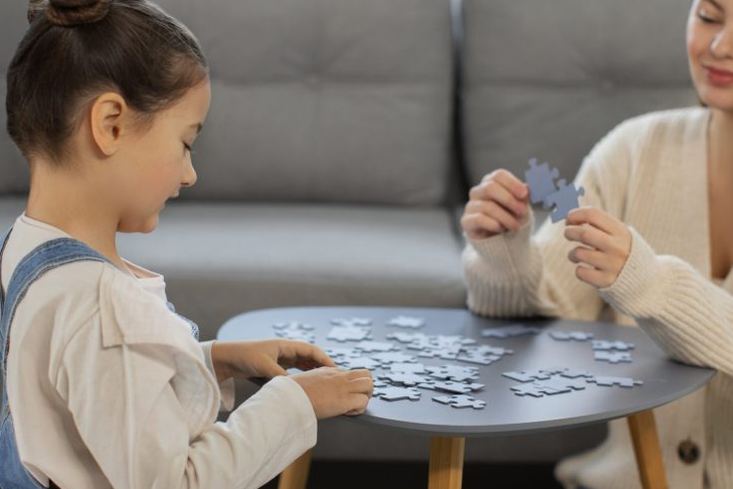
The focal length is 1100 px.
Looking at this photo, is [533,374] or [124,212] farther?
[533,374]

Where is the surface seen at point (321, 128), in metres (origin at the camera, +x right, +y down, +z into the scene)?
(-0.11, -0.28, 2.67)

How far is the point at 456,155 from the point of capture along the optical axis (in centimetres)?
291

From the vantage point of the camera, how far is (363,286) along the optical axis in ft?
6.83

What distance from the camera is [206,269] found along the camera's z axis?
6.84 feet

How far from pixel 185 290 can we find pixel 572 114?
1105 millimetres

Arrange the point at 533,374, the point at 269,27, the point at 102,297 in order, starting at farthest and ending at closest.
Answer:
the point at 269,27 → the point at 533,374 → the point at 102,297

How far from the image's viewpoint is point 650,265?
1389mm

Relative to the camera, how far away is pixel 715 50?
65.2 inches

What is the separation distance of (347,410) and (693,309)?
19.8 inches

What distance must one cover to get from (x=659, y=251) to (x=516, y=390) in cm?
63

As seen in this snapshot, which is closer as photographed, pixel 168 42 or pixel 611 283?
pixel 168 42

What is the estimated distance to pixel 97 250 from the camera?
3.65ft

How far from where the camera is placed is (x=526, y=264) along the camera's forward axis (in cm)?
160

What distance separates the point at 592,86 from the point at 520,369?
4.85ft

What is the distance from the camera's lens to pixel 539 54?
268cm

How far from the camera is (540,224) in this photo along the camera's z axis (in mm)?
2474

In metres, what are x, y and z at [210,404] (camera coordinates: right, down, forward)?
(-0.15, 0.16, 1.10)

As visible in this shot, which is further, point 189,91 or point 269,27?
point 269,27

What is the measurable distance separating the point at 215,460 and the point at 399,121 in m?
1.73

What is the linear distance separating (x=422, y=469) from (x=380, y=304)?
2.17 ft

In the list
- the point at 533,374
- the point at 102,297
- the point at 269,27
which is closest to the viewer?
the point at 102,297

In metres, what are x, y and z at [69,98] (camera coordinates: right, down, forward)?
(-0.28, -0.14, 1.06)
